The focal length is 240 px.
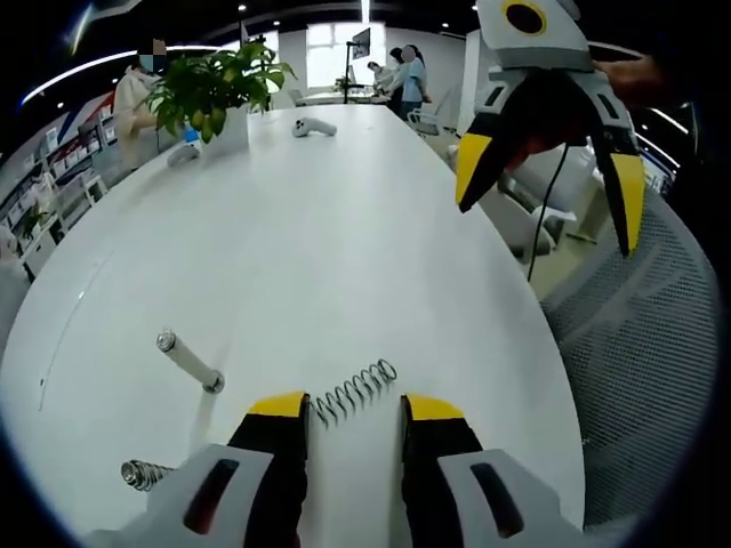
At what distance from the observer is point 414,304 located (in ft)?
0.599

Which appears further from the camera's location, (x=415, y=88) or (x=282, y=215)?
(x=415, y=88)

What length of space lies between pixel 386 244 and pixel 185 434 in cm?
23.3

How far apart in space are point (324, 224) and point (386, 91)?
313.1 centimetres

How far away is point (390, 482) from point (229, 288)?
19.0 centimetres

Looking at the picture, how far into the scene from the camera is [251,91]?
0.415m

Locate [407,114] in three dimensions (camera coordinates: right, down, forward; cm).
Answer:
(53.9, -188.8, 218.2)

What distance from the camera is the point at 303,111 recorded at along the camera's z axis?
107.9 cm

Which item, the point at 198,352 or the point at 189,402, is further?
the point at 198,352

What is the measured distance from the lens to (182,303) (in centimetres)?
17.6

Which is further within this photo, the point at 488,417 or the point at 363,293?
the point at 363,293

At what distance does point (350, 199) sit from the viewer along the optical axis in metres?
0.295

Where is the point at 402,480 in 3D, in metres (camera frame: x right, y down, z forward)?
(0.024, 0.107, 0.097)

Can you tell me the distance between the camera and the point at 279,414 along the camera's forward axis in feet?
0.273

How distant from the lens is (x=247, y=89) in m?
0.396

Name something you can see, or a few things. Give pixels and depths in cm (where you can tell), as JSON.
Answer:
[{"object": "spring", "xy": [142, 472]}, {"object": "bare metal pin", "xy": [189, 361], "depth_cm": 10.4}]

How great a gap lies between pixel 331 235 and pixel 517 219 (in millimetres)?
933

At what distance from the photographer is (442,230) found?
0.254 metres
